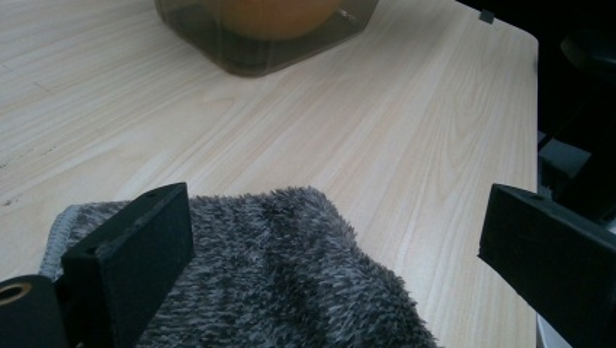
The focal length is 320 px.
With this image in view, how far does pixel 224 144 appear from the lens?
207mm

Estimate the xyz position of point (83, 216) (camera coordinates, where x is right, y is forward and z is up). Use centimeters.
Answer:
(-8.9, 12.5, -1.7)

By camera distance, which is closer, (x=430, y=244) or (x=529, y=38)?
(x=430, y=244)

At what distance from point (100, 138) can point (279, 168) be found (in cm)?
10.9

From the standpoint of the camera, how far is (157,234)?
0.072 metres

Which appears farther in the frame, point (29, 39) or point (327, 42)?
point (327, 42)

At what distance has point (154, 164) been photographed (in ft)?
0.605

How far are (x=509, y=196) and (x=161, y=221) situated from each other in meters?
0.083

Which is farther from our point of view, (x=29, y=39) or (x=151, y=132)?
(x=29, y=39)

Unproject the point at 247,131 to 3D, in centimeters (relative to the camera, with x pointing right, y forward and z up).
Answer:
(-4.2, 21.8, 3.0)

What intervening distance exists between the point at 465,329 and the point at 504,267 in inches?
4.21

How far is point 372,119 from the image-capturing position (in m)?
0.258

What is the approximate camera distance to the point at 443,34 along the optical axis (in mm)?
404

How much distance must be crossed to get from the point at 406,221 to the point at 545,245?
134 mm

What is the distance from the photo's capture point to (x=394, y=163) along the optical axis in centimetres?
23.1

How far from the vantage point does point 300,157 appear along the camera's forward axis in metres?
0.214

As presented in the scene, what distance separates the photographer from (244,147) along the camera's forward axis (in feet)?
0.685
